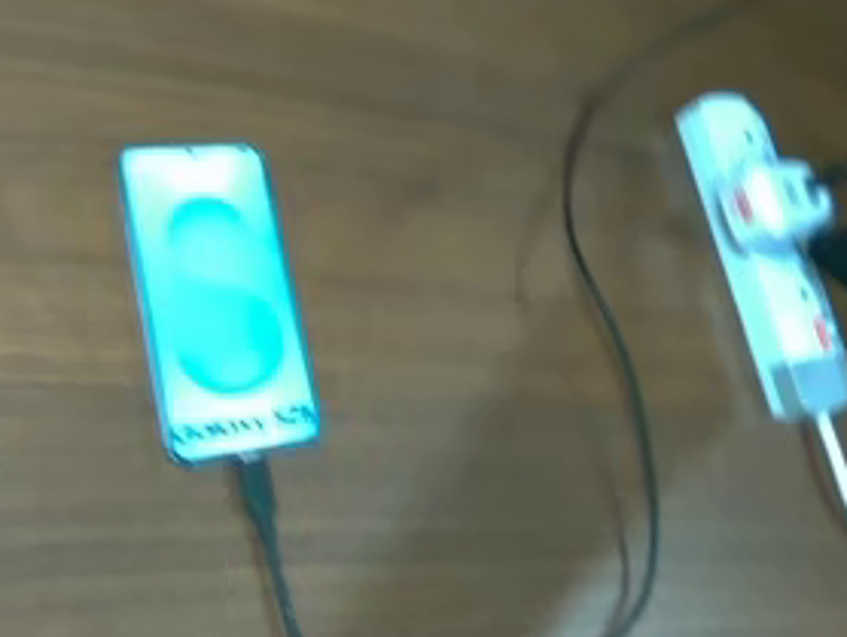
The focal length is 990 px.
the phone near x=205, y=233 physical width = 0.068 meters
